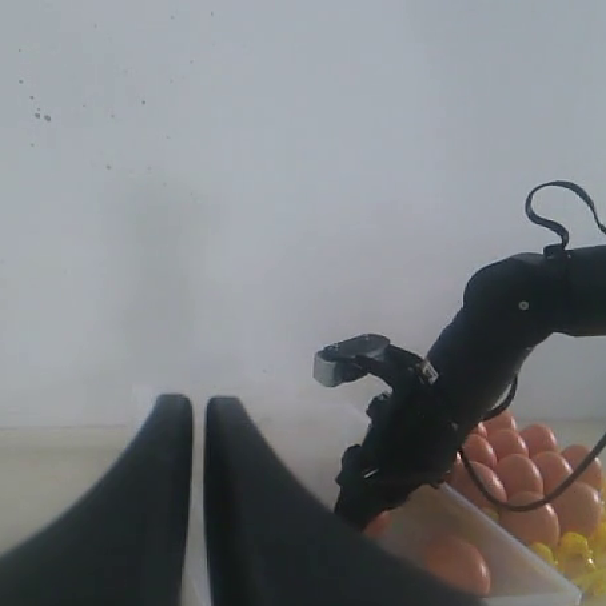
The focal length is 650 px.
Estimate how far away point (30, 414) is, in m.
0.658
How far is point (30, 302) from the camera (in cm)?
62.3
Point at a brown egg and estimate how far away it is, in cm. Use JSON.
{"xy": [514, 470], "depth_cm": 52.4}
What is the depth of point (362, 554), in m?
0.064
